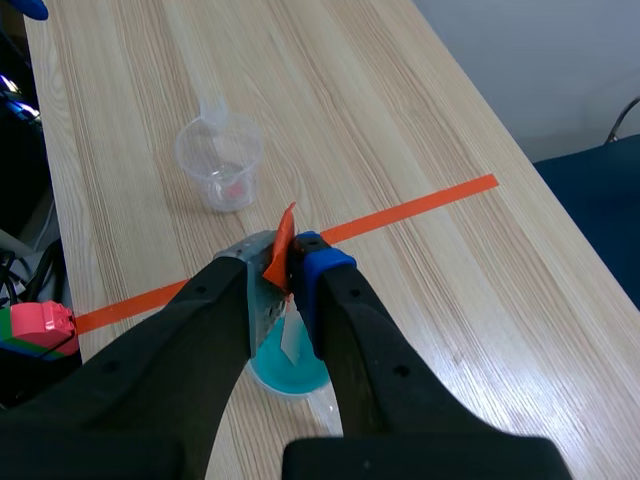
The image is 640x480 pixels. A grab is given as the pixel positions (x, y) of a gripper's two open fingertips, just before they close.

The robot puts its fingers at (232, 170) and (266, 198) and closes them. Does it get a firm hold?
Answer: Yes

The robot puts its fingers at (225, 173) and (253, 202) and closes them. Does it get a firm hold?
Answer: Yes

